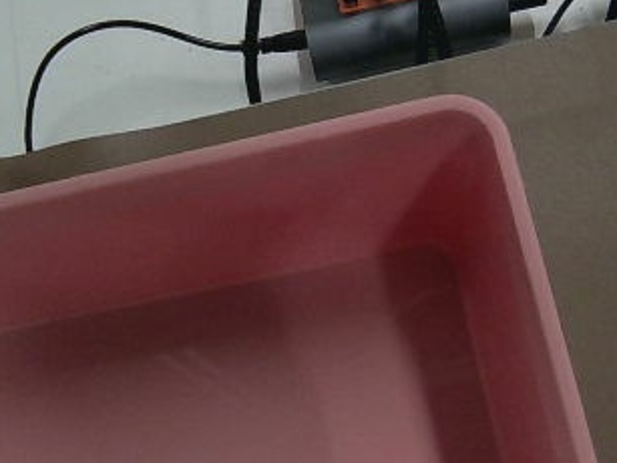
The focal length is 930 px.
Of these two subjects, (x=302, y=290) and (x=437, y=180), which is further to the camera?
(x=302, y=290)

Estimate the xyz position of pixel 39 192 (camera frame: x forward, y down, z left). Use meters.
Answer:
(0.240, -0.010, 0.070)

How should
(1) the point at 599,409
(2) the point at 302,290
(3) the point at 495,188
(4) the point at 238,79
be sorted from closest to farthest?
(3) the point at 495,188
(1) the point at 599,409
(2) the point at 302,290
(4) the point at 238,79

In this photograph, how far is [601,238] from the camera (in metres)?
0.320

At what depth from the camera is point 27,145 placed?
0.442m

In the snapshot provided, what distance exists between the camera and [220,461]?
12.28 inches

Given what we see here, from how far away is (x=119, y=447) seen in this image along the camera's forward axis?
1.041 ft

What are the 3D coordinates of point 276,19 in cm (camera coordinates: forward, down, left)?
(47.9, -11.0, 1.7)

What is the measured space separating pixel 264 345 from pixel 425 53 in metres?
0.149

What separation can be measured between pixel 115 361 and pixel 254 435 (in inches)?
2.22

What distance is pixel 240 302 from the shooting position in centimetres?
32.6

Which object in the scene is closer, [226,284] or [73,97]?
[226,284]

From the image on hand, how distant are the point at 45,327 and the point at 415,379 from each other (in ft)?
0.436

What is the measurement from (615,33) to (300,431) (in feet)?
0.595

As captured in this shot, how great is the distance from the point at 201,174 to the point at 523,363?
3.87 inches

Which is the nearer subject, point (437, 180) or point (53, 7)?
point (437, 180)

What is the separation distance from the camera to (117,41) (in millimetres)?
486

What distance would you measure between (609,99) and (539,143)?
0.030 metres

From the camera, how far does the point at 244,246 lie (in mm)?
297

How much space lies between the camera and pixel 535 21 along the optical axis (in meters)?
0.445

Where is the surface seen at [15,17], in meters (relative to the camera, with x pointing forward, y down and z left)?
(0.500, -0.117, 0.160)

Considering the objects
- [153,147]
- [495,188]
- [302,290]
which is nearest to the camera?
[495,188]

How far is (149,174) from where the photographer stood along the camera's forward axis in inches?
9.35
